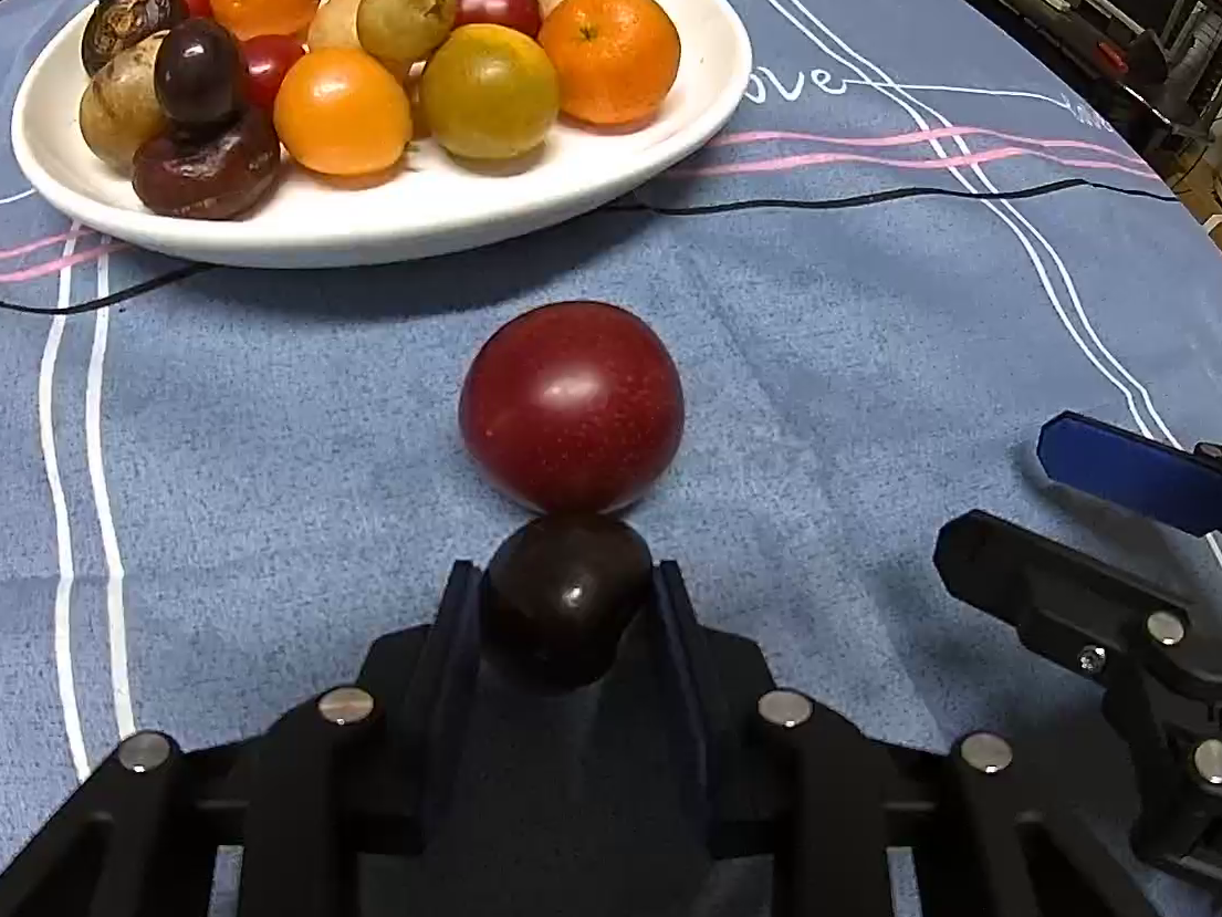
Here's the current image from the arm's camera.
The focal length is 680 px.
For grasp planning: is the width of the small dark fruit at (565, 602) less than 1.9 inches? (yes/no)
yes
For reaching the small dark fruit at (565, 602), does the red plum go up or down in the picture?
down
